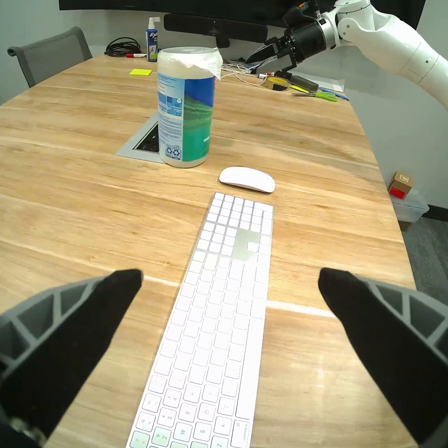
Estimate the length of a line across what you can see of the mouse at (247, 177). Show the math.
True size ≈ 11.2 cm
Edge pixels: (221, 172), (275, 184)
Size in pixels = √((275 − 221)² + (184 − 172)²) = 55 px
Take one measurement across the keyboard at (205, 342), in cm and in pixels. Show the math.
True size ≈ 11.4 cm
Edge pixels: (164, 332), (260, 356)
Size in pixels = √((260 − 164)² + (356 − 332)²) = 99 px
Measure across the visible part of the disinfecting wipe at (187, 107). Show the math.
True size ≈ 10.0 cm
Edge pixels: (158, 107), (212, 107)
Size in pixels = 212 − 158 = 54 px
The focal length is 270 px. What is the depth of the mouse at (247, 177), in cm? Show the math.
Depth = focal length × true size ÷ size in pixels = 270 × 11.2 ÷ 55 = 55.0 cm
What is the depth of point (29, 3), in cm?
119.4
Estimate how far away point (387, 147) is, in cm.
148.9
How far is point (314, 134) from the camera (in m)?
0.760
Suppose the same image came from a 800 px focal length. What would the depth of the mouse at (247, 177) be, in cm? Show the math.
Depth = focal length × true size ÷ size in pixels = 800 × 11.2 ÷ 55 = 162.9 cm
